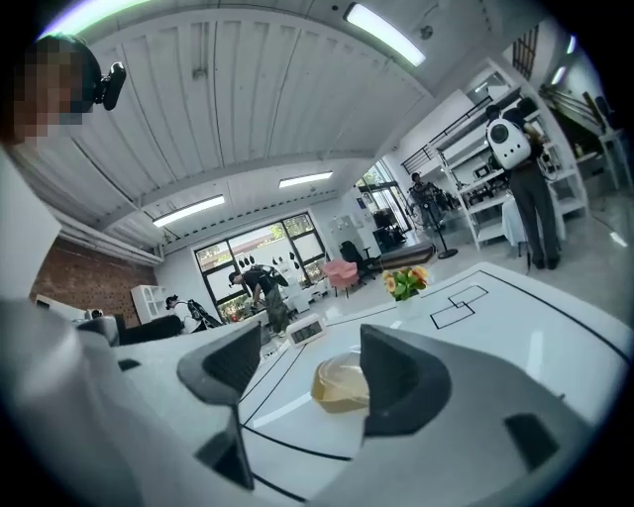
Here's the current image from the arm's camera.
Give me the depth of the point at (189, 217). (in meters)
Approximately 2.50 metres

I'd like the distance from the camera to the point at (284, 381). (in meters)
Approximately 0.31 metres

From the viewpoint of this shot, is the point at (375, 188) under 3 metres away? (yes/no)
No

